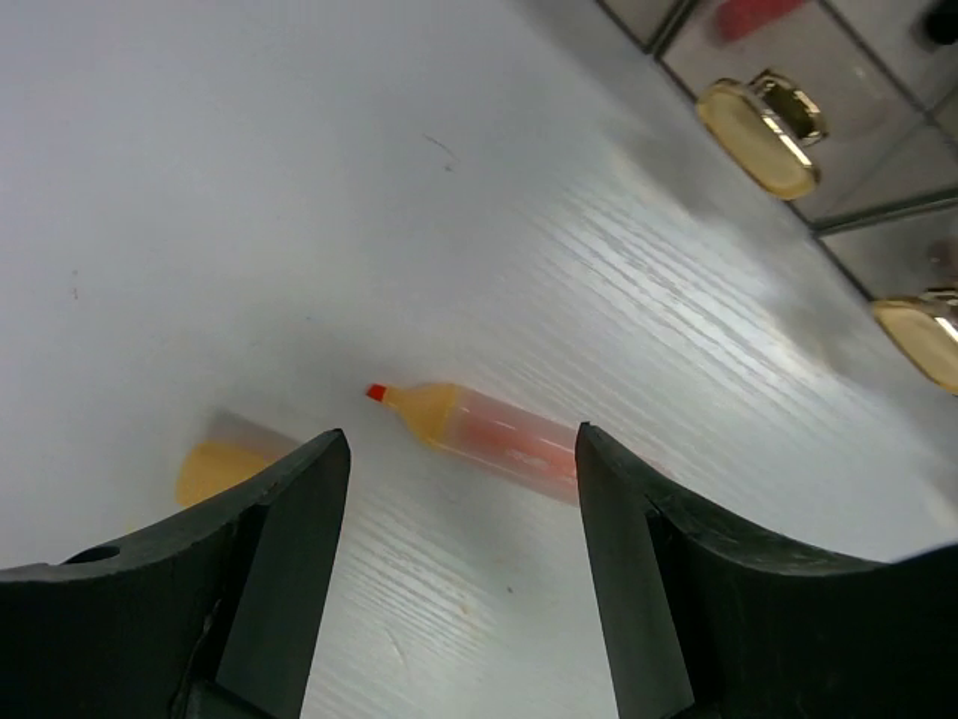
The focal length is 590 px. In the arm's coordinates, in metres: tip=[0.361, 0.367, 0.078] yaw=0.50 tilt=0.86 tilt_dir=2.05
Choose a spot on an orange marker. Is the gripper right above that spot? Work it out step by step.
Orange marker: at (511, 441)
Going straight down, the gripper lands at: (463, 419)
Offset right in the picture ~ 0.015 m
Offset up in the picture ~ -0.007 m
Picture right, in the arm's axes = (cos(yaw), sin(yaw)) = (cos(0.50), sin(0.50)) = (0.878, 0.479)
Picture up, in the arm's axes = (-sin(yaw), cos(yaw)) = (-0.479, 0.878)
Move = offset right * picture right + offset up * picture up = 0.015 * (0.878, 0.479) + (-0.007) * (-0.479, 0.878) = (0.017, 0.001) m
Target = tip + move = (0.361, 0.367) + (0.017, 0.001) = (0.378, 0.368) m
Length of the move = sqrt(0.017**2 + 0.001**2) = 0.017 m
Lined up (within 0.02 m)? 0.017 < 0.02, so yes
